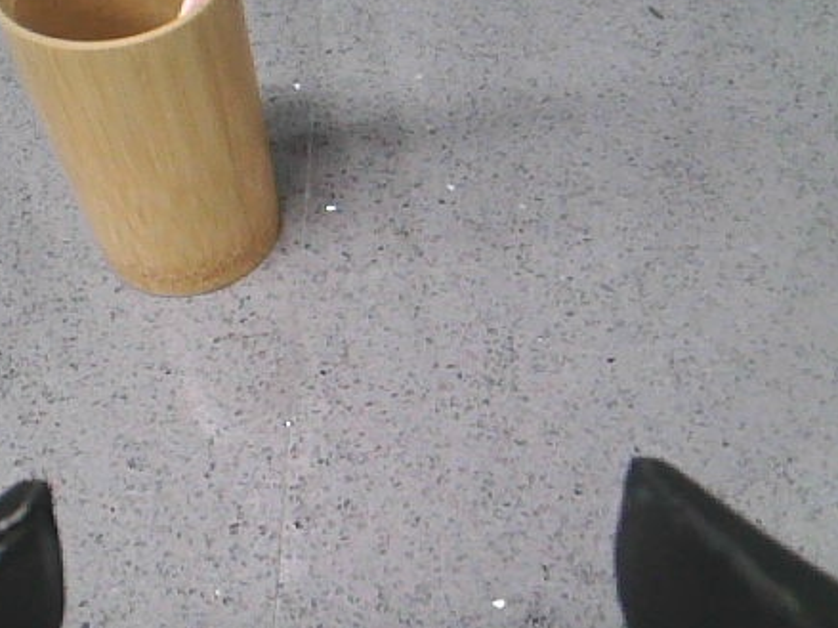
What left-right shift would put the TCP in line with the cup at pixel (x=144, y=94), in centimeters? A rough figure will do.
6 centimeters to the left

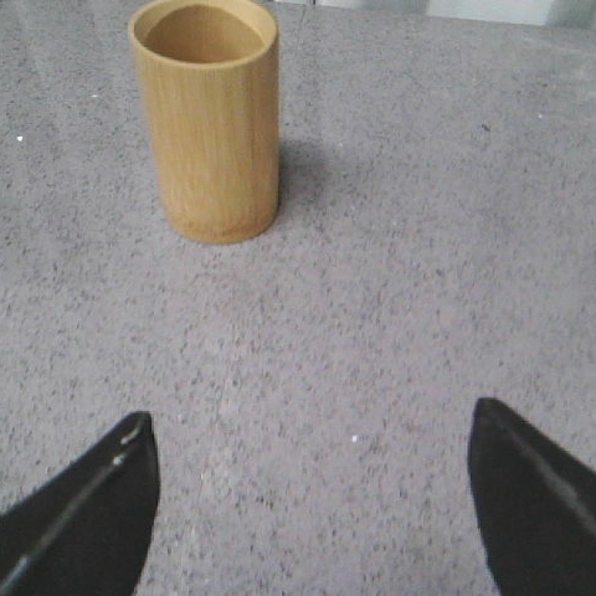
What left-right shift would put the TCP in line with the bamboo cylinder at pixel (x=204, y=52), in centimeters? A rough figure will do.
7 centimeters to the left

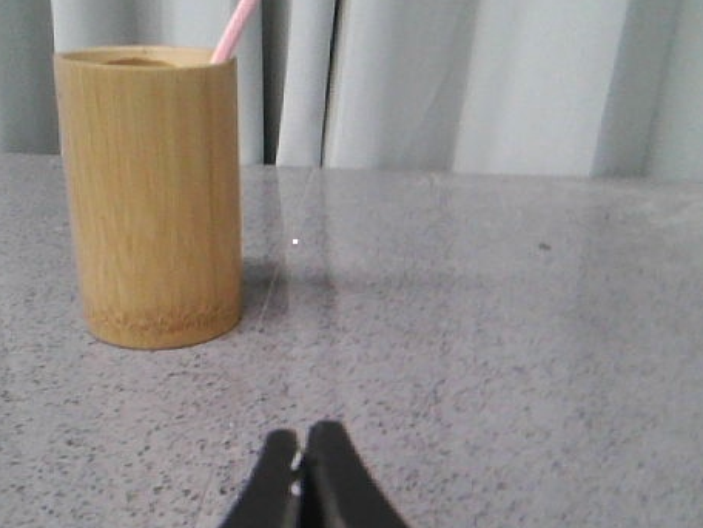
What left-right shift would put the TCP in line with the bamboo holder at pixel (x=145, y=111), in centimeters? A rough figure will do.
7 centimeters to the left

